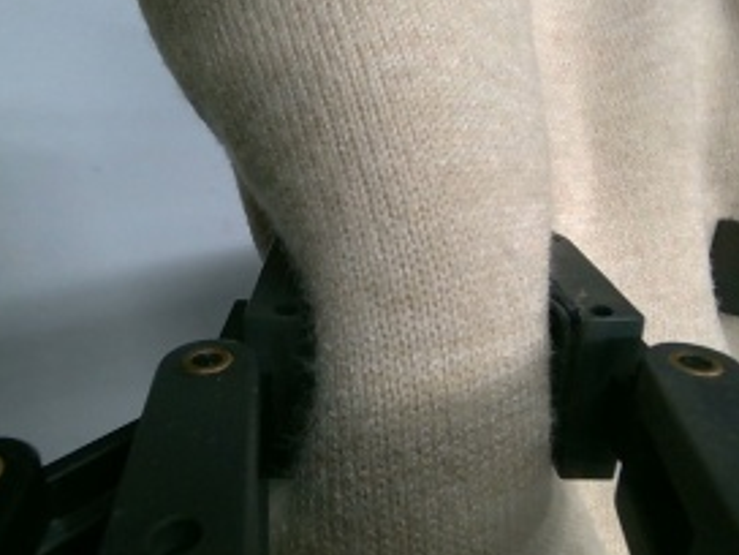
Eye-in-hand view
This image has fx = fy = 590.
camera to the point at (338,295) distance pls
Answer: Around 7.8 cm.
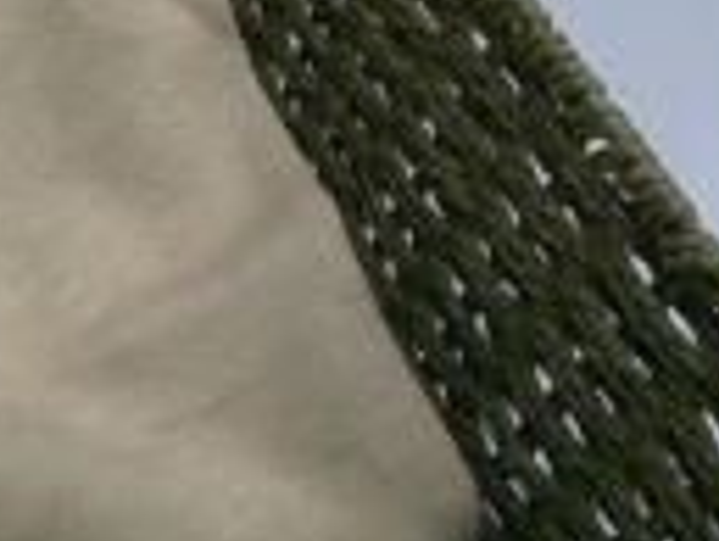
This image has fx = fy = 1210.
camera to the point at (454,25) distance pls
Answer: Around 22.1 cm.
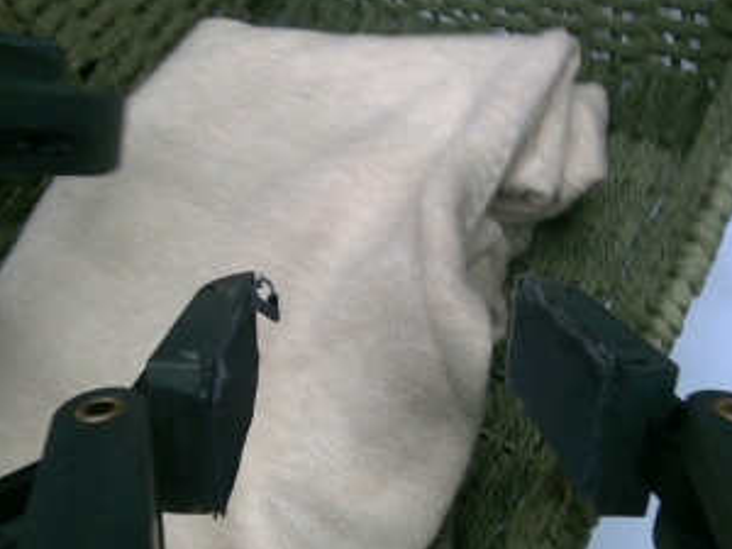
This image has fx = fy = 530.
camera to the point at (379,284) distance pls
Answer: Around 16.4 cm.
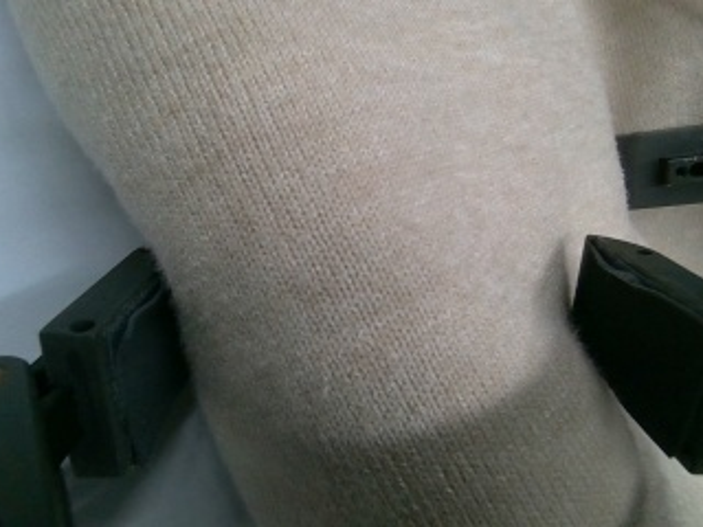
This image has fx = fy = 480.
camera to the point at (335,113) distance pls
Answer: Around 6.9 cm.
